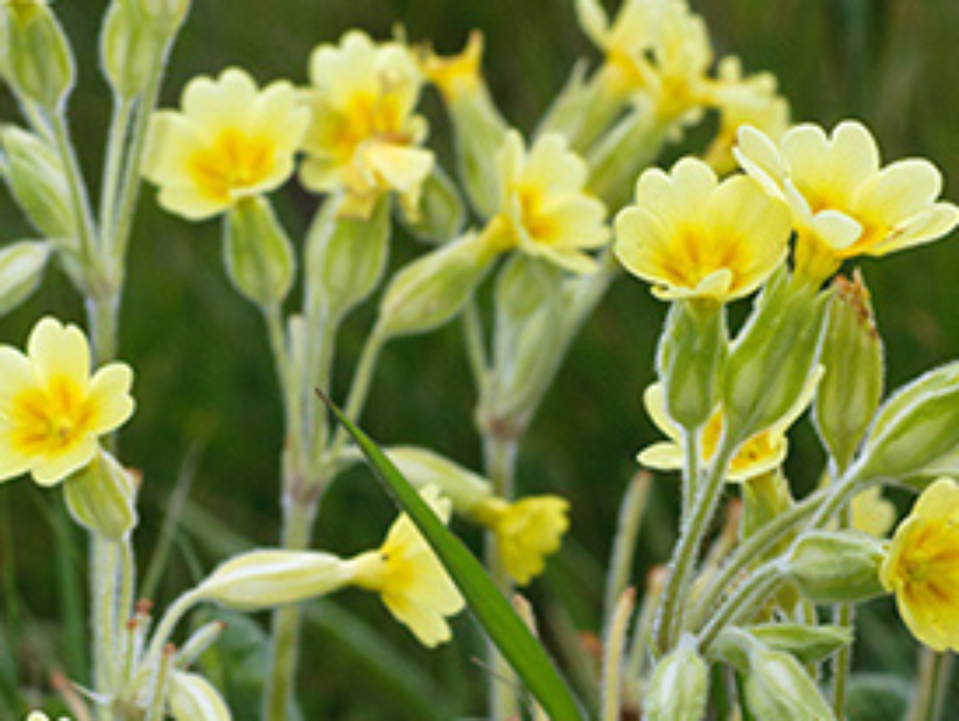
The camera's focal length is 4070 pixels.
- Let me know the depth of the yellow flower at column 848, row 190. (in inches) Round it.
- About 15 inches
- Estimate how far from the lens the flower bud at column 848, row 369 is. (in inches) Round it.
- About 15 inches
